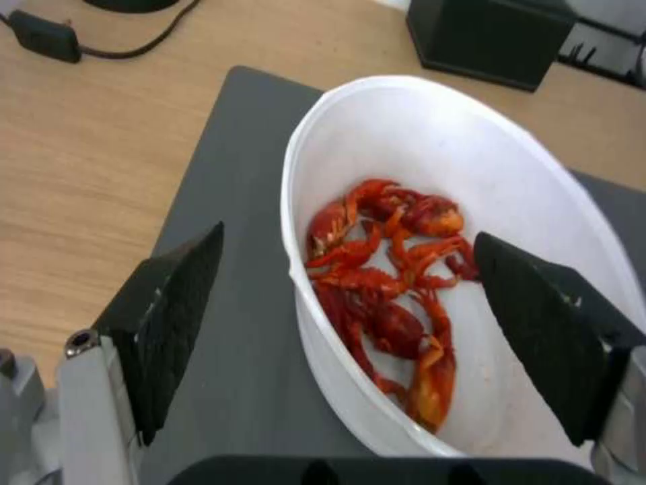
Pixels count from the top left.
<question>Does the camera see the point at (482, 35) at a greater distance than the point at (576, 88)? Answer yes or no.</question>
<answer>No.</answer>
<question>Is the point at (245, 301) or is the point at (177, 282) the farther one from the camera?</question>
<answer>The point at (245, 301).</answer>
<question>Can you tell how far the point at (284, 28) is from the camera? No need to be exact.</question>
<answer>~49cm.</answer>
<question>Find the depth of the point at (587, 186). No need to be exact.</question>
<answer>~43cm.</answer>
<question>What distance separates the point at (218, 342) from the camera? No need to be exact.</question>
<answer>~24cm.</answer>
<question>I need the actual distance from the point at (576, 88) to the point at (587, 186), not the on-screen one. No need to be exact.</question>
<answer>~24cm.</answer>
